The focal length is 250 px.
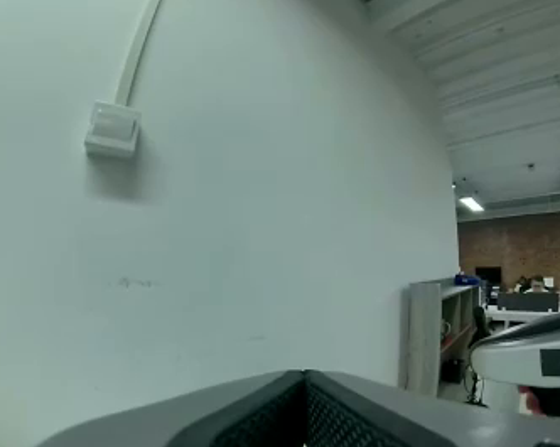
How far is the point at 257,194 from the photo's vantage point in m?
0.621

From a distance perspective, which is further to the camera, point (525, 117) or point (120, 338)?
point (525, 117)

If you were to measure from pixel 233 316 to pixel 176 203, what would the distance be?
271 mm

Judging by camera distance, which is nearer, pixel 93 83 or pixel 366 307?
pixel 93 83

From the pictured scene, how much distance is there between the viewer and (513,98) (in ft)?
5.476

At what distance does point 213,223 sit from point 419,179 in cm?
114.4

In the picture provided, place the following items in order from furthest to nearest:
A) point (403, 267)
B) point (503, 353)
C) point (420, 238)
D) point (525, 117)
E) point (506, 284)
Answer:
point (506, 284)
point (525, 117)
point (420, 238)
point (403, 267)
point (503, 353)

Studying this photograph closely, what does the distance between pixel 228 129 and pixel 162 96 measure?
165mm

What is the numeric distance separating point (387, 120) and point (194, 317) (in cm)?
112.9

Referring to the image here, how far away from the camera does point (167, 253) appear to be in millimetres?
479

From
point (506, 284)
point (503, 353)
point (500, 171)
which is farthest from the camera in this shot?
point (506, 284)

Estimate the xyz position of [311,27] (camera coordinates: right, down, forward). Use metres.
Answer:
(0.106, -0.750, 0.851)

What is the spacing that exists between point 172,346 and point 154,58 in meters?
0.616

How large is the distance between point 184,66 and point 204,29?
0.148 metres

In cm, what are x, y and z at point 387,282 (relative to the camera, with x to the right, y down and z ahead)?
(41.8, 22.8, 92.5)

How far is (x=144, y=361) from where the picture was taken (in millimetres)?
415

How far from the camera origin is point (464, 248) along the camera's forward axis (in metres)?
4.403

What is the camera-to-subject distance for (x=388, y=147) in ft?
3.506

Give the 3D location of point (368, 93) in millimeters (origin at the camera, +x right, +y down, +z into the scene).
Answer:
(379, -579, 1030)

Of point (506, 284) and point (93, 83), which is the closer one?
point (93, 83)

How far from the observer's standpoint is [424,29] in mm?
1331

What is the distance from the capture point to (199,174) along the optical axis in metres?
0.541

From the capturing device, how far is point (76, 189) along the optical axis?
1.290ft
